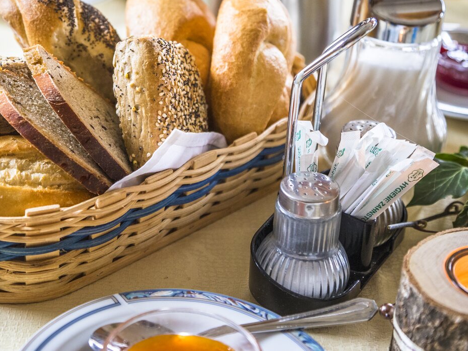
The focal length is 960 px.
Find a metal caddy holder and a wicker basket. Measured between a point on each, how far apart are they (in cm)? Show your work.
Metal caddy holder: pixel (351, 226), depth ≈ 55.1 cm
Wicker basket: pixel (79, 227), depth ≈ 53.4 cm
Offset across the image ≈ 15.5 cm
Depth offset = 55.1 − 53.4 = 1.7 cm
Distance = √(offset across the image² + depth offset²) = √(15.5² + 1.7²) = 15.6 cm
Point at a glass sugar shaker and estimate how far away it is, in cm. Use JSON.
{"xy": [392, 64], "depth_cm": 63.9}
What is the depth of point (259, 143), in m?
0.611
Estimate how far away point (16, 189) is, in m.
0.544
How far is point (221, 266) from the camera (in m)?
0.587
